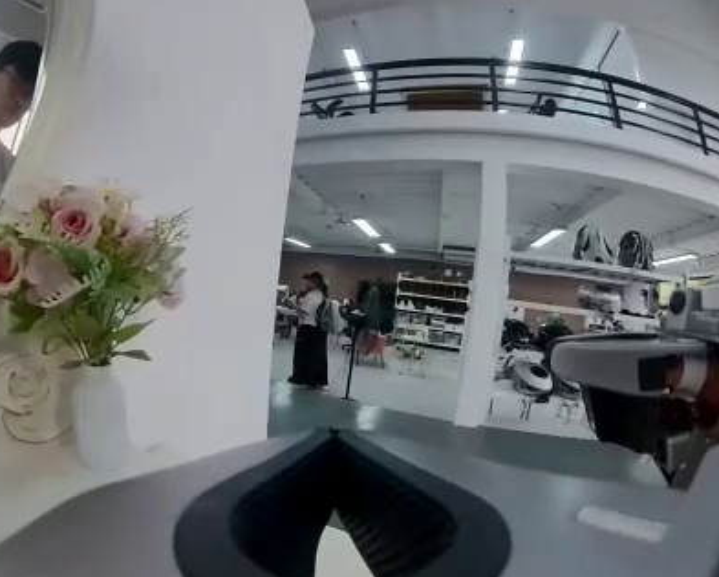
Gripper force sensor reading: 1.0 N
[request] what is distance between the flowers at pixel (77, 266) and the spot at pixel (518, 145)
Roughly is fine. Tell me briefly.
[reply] Close to 9 feet.
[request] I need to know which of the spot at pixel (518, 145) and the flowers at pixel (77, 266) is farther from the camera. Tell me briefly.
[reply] the spot at pixel (518, 145)
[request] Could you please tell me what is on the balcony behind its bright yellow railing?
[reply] The railing is actually black, not yellow.
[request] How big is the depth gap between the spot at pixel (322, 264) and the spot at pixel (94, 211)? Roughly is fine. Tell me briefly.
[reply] The spot at pixel (322, 264) is 16 feet farther back.
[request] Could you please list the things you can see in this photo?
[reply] I can see flowers in a vase, a white wall and pillar, people, shelves, a balcony with a railing, ceiling lights and dark gripper jaws.
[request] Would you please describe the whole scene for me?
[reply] This is a bright, white indoor space that looks like a workshop or office, with an upper level overlooking the floor. A bouquet in a pale vase stands on the left, and a person in a long black garment stands in the background near some shelves. The dark jaws of a gripper are in the foreground, with some mechanical equipment at the right.
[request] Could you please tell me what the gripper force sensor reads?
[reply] The gripper force sensor reads 1.0 N.
